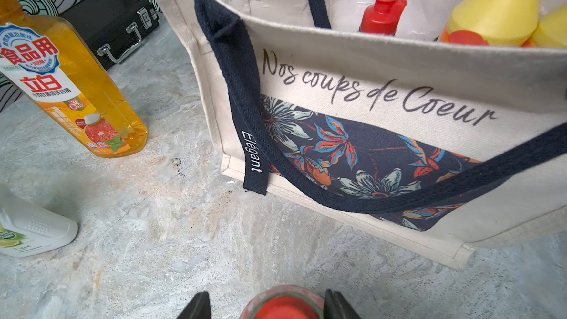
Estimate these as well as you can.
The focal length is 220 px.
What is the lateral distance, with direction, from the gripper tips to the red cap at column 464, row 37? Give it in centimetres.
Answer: Right 15.3 centimeters
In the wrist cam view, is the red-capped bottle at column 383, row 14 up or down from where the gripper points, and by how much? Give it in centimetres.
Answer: Up 12.3 centimeters
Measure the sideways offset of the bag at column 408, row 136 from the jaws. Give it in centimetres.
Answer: Right 11.3 centimeters
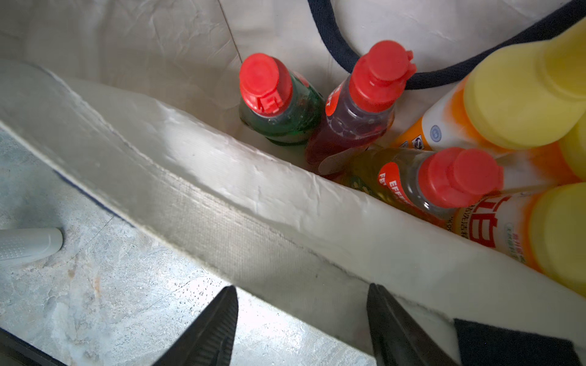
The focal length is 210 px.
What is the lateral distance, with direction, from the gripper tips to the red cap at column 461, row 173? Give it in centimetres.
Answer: Right 7.5 centimeters
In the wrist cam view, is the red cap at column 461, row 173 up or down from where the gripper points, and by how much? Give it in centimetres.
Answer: Up 4.8 centimeters
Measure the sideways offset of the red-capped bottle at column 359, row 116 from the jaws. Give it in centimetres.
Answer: Right 4.0 centimeters
